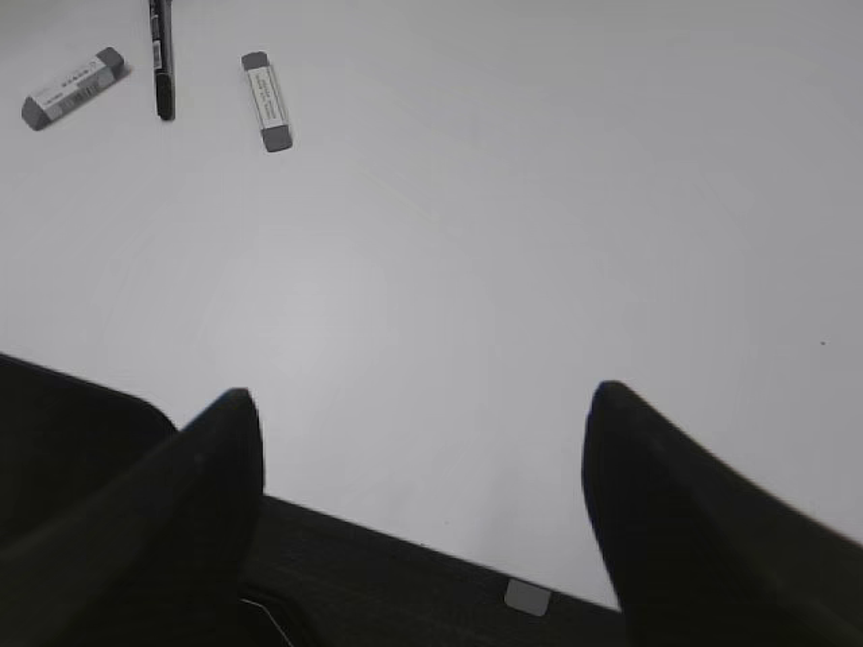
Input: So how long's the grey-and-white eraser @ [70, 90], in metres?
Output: 0.064 m
